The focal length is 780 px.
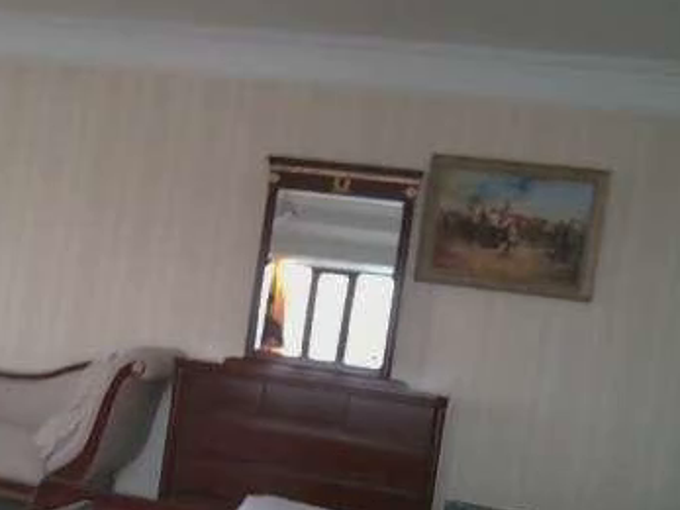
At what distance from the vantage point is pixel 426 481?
3.091m

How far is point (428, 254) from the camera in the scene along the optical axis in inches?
143.65

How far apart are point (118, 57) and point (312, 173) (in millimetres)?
1139

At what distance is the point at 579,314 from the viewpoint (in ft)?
11.815

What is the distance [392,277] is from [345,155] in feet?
2.012

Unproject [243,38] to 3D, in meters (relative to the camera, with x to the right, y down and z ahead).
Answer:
(-0.465, -1.020, 3.753)

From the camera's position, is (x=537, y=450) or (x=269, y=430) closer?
(x=269, y=430)

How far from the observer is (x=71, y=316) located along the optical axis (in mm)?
3651

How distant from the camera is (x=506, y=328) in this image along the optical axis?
3601 mm

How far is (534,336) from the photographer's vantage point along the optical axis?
359.4 centimetres

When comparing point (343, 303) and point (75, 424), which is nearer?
point (75, 424)

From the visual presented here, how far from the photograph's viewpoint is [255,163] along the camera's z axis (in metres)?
3.727

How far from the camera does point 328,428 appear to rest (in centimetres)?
313.0

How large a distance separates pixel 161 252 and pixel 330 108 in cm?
104.5

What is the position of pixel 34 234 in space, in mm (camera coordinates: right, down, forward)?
(-1518, -110, 3705)

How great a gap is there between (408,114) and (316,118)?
0.424 m

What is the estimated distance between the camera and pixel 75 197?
372.5 cm

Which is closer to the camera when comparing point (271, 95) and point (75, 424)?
point (75, 424)

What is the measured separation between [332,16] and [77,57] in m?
1.295

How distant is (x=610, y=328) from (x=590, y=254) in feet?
1.117

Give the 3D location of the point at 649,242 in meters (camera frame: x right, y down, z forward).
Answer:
(1.340, -0.043, 3.633)
